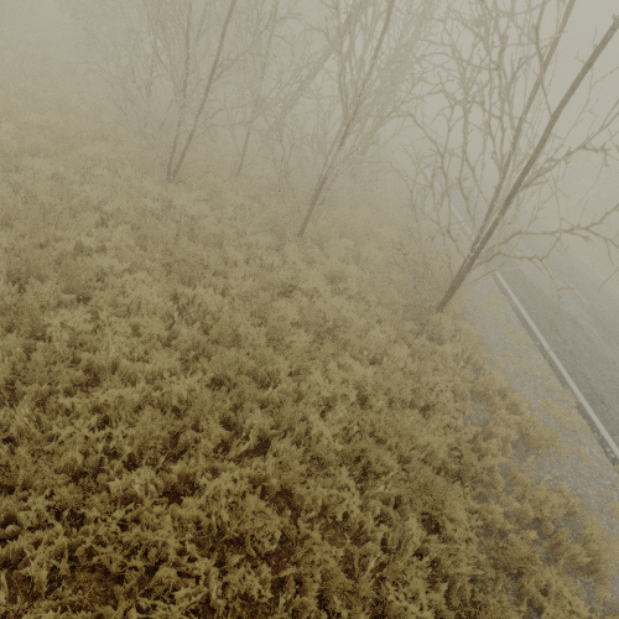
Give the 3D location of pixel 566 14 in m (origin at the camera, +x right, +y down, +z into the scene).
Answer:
(3.89, -4.48, 6.01)

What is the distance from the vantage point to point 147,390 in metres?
5.35

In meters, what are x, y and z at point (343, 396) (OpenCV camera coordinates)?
(0.57, 1.46, 6.67)

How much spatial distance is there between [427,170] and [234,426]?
769 inches

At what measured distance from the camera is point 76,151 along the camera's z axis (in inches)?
370

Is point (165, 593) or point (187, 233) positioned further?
point (187, 233)

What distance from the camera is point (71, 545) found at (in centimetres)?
395

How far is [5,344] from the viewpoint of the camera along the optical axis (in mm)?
4999

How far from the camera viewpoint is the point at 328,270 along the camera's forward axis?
31.4 feet

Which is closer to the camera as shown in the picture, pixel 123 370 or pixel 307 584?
pixel 307 584

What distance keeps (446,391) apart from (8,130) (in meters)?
11.1

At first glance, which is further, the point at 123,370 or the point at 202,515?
the point at 123,370

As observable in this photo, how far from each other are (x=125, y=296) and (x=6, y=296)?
1.55 m

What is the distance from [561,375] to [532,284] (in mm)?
4821

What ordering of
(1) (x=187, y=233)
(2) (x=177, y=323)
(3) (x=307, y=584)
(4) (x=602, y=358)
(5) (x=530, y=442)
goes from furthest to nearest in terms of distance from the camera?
(4) (x=602, y=358) → (1) (x=187, y=233) → (5) (x=530, y=442) → (2) (x=177, y=323) → (3) (x=307, y=584)

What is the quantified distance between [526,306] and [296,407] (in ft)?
30.6

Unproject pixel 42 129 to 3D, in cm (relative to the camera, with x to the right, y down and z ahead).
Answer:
(-658, -444, 960)

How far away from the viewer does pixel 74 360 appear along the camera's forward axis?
5.56m

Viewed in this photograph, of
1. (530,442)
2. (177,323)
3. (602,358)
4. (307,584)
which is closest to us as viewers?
(307,584)

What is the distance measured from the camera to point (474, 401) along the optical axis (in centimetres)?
800

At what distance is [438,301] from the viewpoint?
10240 millimetres
